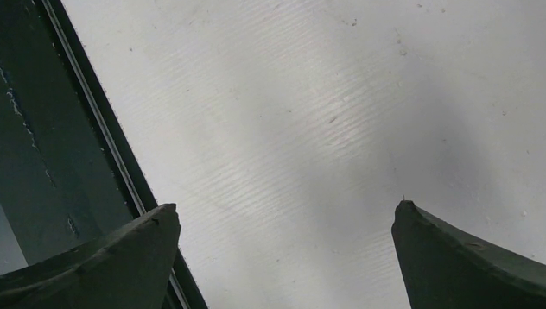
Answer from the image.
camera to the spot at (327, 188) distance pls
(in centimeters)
I'd say 29.0 centimeters.

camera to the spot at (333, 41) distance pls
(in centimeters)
I'd say 28.4 centimeters.

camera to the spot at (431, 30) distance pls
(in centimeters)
I'd say 26.6 centimeters.

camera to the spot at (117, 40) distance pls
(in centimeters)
I'd say 33.0 centimeters.

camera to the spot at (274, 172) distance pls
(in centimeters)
I'd say 30.0 centimeters.

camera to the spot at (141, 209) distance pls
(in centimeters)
I'd say 33.8 centimeters.

